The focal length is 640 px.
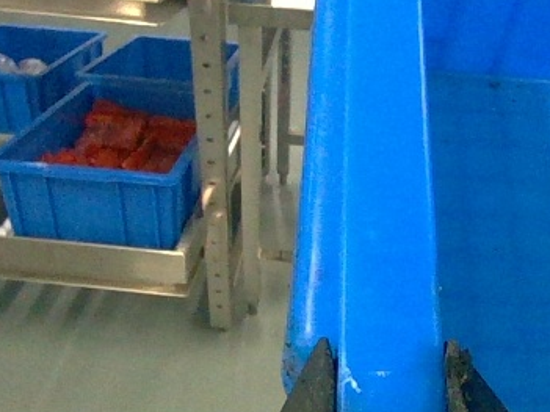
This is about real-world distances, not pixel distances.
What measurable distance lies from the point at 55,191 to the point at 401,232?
1.169 metres

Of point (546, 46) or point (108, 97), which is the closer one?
point (546, 46)

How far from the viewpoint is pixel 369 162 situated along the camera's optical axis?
0.105m

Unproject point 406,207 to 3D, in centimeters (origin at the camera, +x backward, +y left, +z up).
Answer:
(-9.9, -2.1, 0.0)

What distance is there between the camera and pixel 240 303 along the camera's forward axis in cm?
155.0

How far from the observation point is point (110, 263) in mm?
1237

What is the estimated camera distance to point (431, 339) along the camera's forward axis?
8.7cm

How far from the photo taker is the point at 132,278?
125.2cm

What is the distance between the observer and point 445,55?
1.016 feet

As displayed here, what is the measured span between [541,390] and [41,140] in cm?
127.9

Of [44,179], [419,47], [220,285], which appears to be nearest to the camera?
[419,47]

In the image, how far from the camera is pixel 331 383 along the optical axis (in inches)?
3.27

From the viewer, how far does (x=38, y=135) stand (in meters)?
1.356

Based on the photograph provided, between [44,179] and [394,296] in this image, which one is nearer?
[394,296]

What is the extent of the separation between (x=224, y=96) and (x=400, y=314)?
1.080 metres

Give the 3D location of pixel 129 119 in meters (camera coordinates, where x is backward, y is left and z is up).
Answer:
(-1.497, 0.330, 0.197)

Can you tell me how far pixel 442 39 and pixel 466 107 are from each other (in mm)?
36

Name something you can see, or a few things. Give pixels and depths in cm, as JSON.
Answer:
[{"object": "blue box", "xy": [113, 198], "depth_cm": 117.6}]
